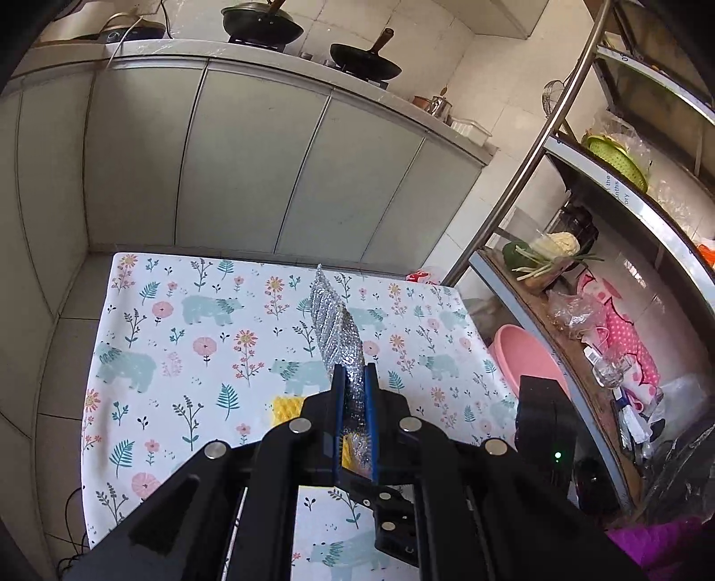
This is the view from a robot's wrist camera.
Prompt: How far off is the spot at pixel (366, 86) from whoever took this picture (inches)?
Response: 25.9

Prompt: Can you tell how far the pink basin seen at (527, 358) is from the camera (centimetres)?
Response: 51.2

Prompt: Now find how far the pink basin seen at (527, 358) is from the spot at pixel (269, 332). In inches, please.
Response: 21.0

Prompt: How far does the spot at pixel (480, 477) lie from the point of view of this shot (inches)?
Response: 2.4

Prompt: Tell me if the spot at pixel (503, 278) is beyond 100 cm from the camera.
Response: no

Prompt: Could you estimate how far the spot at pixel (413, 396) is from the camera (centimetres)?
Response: 28.4

